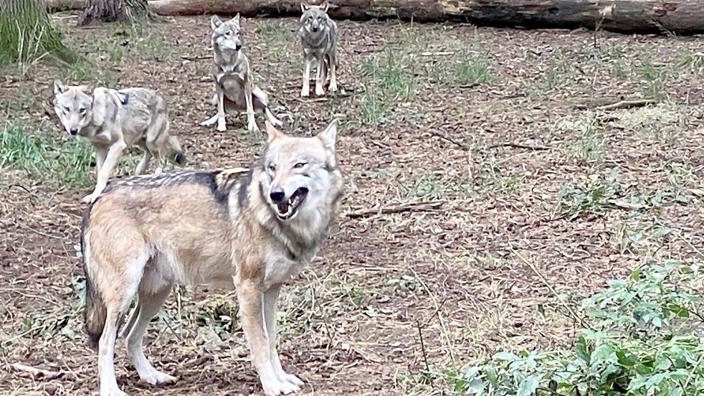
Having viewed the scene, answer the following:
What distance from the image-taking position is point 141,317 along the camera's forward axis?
384 inches

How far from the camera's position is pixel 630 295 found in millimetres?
8039

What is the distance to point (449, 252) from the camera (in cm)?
1312

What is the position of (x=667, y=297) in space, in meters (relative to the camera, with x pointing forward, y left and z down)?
(8.43, -1.40, 0.44)

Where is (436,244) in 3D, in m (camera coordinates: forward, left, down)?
(13.41, -0.59, 0.33)

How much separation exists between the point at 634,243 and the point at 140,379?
14.1ft

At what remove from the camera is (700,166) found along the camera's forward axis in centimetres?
1605

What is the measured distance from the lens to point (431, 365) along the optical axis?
379 inches

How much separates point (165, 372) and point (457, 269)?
303 cm

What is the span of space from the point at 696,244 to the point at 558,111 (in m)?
7.62

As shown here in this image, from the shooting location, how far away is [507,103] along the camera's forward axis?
21203 millimetres

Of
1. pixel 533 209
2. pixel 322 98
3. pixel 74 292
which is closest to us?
pixel 74 292

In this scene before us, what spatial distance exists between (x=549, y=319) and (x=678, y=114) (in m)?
8.92

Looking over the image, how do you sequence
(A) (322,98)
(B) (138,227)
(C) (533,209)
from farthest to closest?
(A) (322,98), (C) (533,209), (B) (138,227)

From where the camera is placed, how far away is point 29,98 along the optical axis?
2091cm

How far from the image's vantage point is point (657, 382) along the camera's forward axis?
268 inches

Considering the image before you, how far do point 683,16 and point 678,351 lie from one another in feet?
66.8

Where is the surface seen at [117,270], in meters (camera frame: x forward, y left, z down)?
(9.09, 1.12, 0.34)

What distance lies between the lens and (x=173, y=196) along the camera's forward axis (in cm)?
939

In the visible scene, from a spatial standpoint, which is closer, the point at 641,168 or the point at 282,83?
the point at 641,168

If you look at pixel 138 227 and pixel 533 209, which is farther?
pixel 533 209

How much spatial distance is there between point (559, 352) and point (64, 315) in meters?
3.85

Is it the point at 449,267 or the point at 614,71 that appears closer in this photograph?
the point at 449,267
